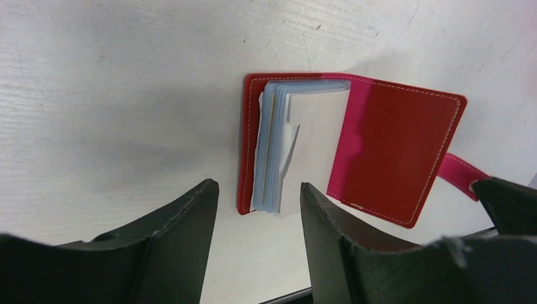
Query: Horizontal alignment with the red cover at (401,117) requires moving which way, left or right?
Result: right
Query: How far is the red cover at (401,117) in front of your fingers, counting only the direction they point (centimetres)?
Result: 5.8
